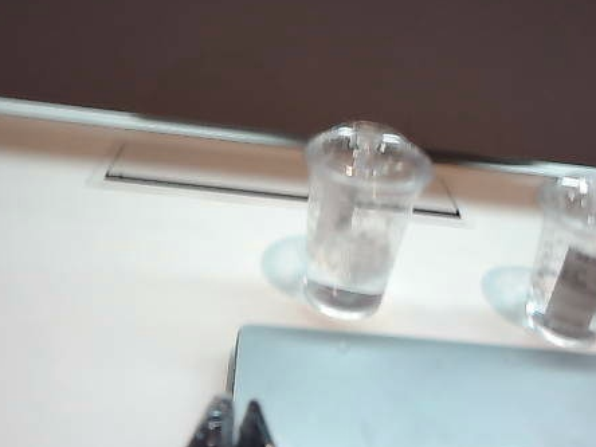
Question: If you cut the photo vertically between the laptop at (461, 419) and the coffee cup at (363, 220), would the coffee cup at (363, 220) be on the right-hand piece?
Answer: No.

Question: Which piece, right or left, would the laptop at (461, 419) land in if the picture were sliced top to bottom at a point between the coffee cup at (363, 220) and the laptop at (461, 419)?
Answer: Right.

